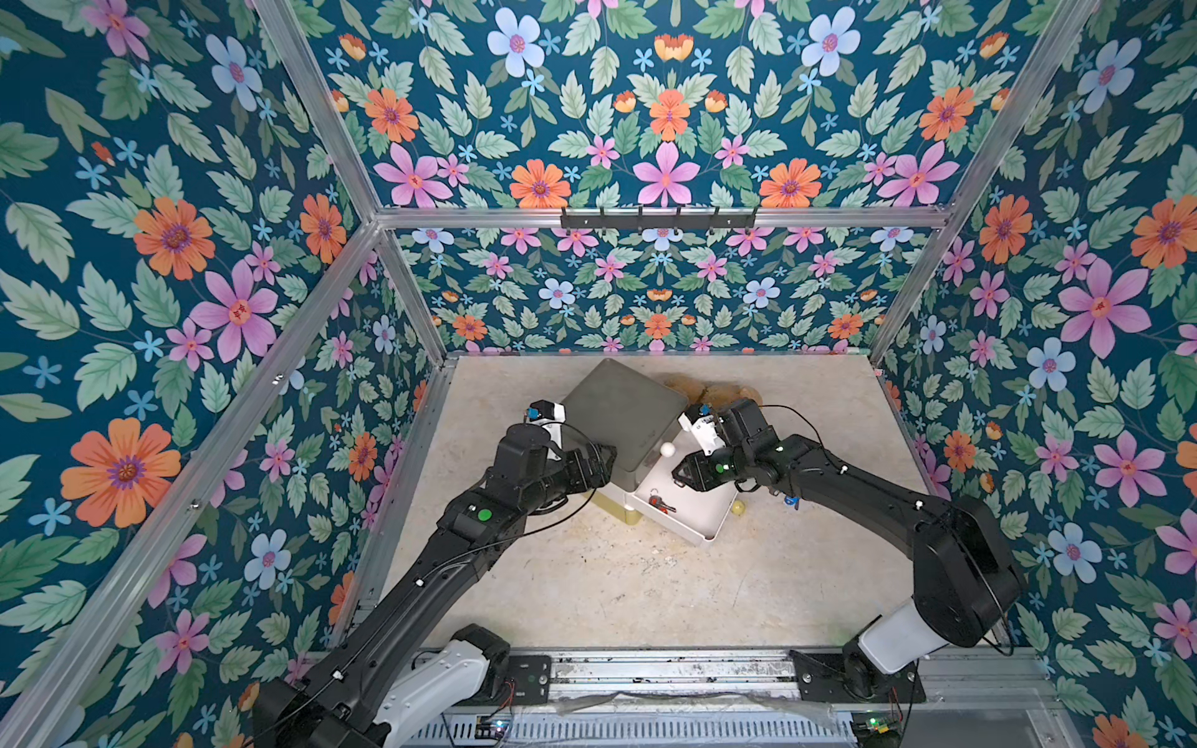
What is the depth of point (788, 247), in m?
1.032
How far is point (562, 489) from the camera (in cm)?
65.6
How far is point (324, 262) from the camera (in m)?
0.834
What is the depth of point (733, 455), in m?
0.738
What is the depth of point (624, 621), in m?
0.815
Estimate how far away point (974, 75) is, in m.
0.775
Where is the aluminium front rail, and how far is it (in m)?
(615, 696), 0.740 m
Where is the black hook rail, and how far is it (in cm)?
(603, 220), 94.0 cm
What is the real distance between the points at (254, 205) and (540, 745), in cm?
92.5
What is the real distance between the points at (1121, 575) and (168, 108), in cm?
140.2
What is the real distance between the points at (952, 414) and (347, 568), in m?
1.288
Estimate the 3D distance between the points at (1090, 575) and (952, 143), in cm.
76.7
